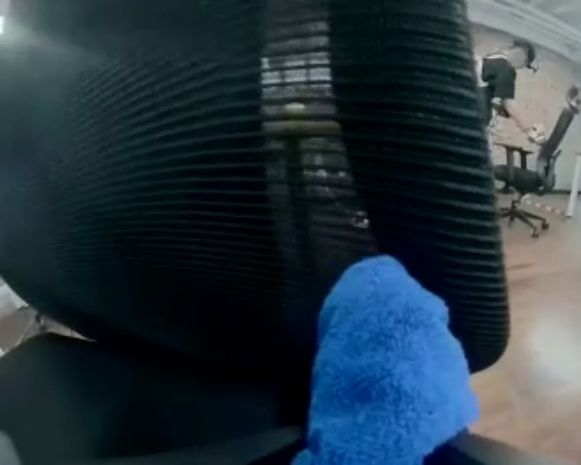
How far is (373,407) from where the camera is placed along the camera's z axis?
0.199 feet

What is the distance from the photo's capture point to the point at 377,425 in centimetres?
5.8

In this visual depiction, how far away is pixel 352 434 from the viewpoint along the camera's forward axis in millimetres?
59

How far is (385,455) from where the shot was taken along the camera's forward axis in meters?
0.052

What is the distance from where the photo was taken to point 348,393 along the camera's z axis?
6.7 cm

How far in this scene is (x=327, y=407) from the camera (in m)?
0.069

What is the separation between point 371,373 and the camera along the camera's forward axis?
0.214 ft

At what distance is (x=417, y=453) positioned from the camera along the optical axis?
5.1 cm

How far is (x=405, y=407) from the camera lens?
0.188 feet
